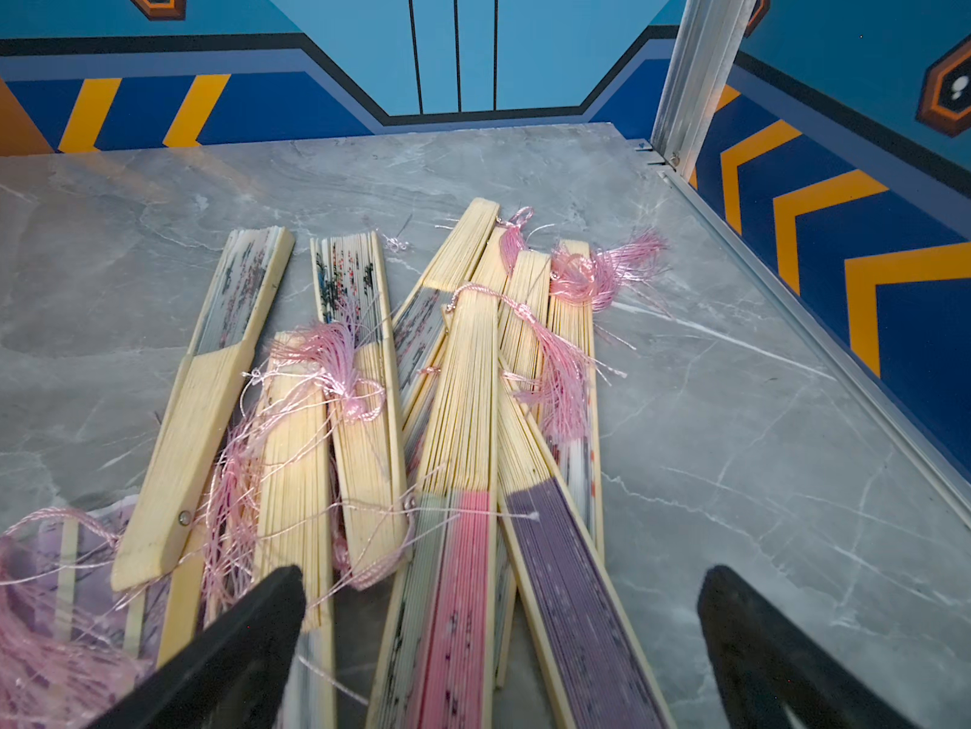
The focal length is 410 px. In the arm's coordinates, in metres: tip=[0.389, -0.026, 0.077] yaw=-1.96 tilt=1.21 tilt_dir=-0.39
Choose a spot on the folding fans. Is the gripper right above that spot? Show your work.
Folding fans: pixel (467, 441)
Spot straight below the gripper: (502, 630)
Offset right in the image ≈ -0.015 m
Offset up in the image ≈ 0.060 m
Image right, in the arm's axes = (cos(yaw), sin(yaw)) = (cos(-1.96), sin(-1.96)) = (-0.379, -0.925)
Image up, in the arm's axes = (-sin(yaw), cos(yaw)) = (0.925, -0.379)
Move = offset right · image right + offset up · image up = -0.015 · (-0.379, -0.925) + 0.060 · (0.925, -0.379) = (0.061, -0.009) m
Goal = tip + move = (0.389, -0.026) + (0.061, -0.009) = (0.450, -0.035) m
Length of the move = √(0.061² + (-0.009)²) = 0.062 m
Lined up (within 0.02 m)? 0.062 ≥ 0.02, so no
